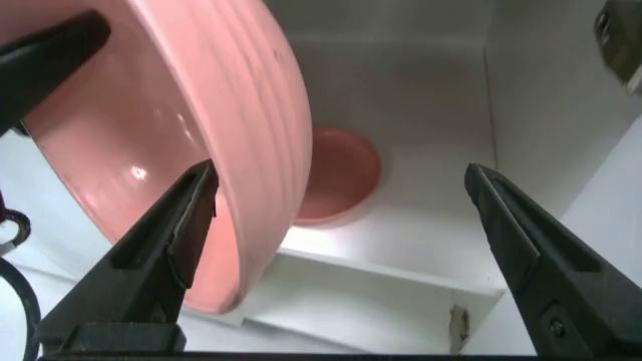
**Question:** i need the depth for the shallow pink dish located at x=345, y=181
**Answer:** 42.4 cm.

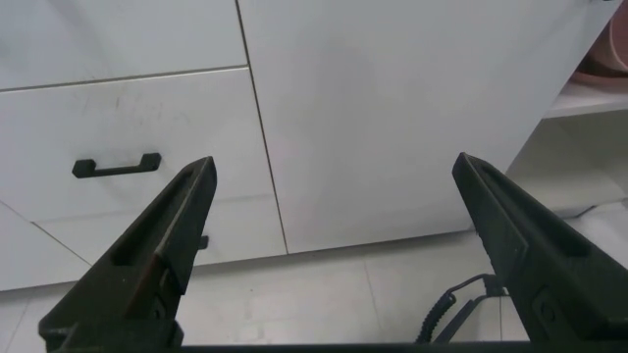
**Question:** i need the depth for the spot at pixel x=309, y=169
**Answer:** 45.2 cm.

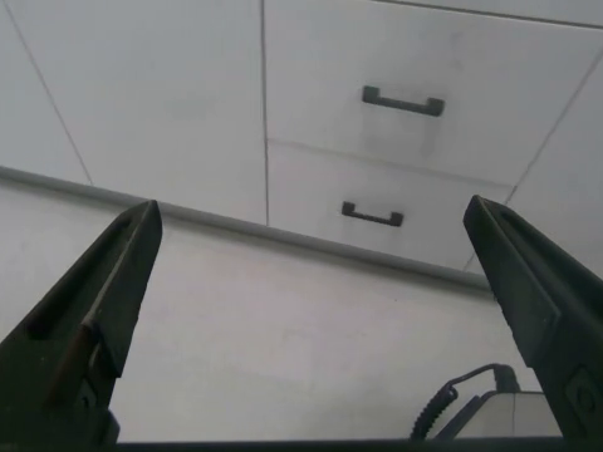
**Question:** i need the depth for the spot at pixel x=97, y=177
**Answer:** 78.4 cm.

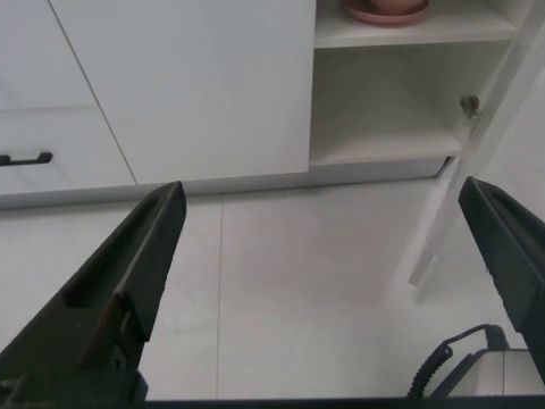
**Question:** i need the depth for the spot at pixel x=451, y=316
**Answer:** 72.9 cm.

